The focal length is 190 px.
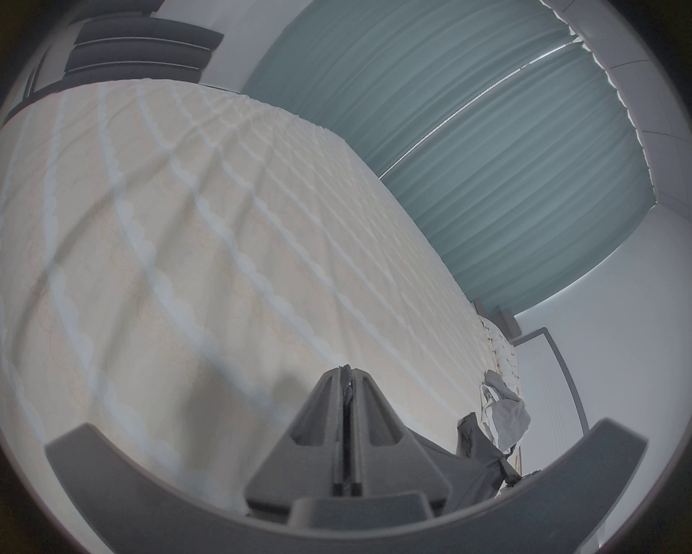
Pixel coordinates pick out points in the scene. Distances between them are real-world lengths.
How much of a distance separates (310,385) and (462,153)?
154.7 cm

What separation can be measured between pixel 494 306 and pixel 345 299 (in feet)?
6.183

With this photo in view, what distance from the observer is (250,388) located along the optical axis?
0.120 meters

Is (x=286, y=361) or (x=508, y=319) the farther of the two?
(x=508, y=319)

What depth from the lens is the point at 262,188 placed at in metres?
0.241

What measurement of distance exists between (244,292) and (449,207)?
4.841 ft

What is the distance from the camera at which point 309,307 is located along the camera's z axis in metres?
0.202

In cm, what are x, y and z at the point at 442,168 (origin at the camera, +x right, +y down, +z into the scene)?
(68.8, -77.0, 112.1)

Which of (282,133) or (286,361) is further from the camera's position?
(282,133)

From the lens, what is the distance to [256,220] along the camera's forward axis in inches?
8.07

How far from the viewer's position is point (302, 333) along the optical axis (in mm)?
179

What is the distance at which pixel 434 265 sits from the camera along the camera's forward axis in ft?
2.633

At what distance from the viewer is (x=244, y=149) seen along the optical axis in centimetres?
25.4

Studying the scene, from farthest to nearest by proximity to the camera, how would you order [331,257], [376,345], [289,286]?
[331,257] > [376,345] > [289,286]

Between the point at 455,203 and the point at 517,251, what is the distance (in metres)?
0.681

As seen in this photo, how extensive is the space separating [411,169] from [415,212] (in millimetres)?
325

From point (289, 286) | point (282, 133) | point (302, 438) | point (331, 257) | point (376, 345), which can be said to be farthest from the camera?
point (282, 133)

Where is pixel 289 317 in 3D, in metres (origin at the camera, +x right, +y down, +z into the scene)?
(-0.055, 0.040, 0.178)

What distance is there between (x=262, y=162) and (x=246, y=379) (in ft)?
1.045

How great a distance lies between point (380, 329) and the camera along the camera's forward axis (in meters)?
0.273

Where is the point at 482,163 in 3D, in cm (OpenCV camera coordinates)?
(96.1, -80.1, 100.2)

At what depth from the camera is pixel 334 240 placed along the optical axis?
306mm

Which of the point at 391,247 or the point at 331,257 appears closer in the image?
the point at 331,257
